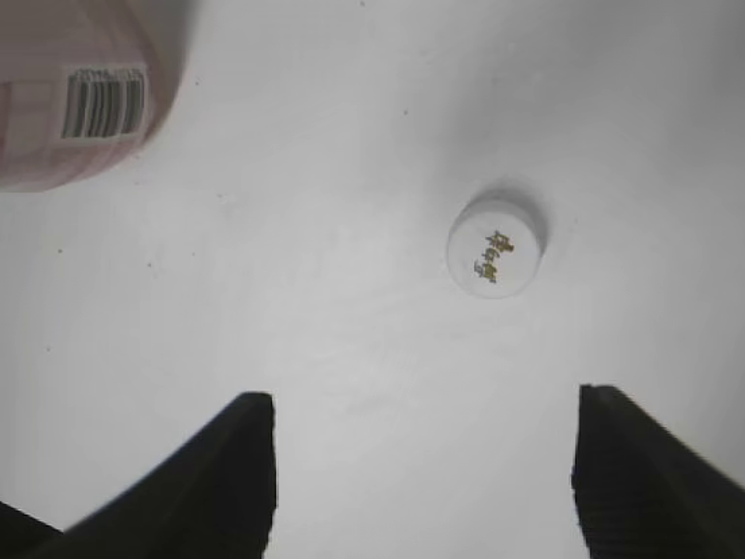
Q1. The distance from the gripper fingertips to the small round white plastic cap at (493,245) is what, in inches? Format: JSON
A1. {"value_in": 2.8}

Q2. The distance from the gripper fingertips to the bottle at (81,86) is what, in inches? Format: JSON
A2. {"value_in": 4.6}

